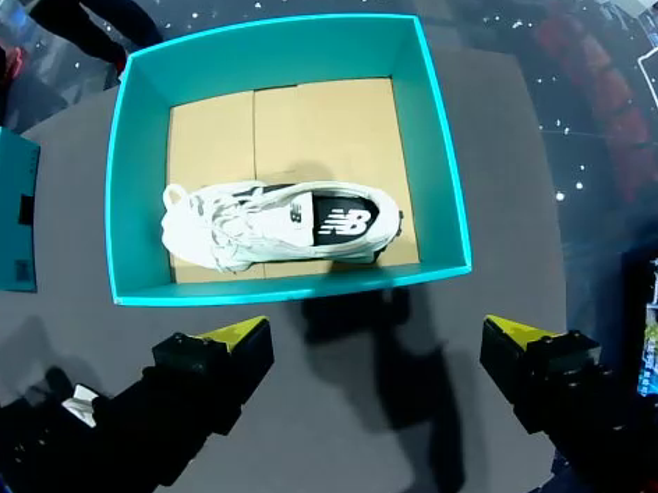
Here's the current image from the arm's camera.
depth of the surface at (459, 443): 0.39 metres.
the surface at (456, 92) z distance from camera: 0.41 metres.
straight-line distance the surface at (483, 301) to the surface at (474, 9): 0.63 metres.
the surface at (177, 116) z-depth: 0.39 metres.
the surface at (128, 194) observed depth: 0.29 metres.
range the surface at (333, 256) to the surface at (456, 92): 0.34 metres.
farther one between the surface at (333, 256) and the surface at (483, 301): The surface at (483, 301).
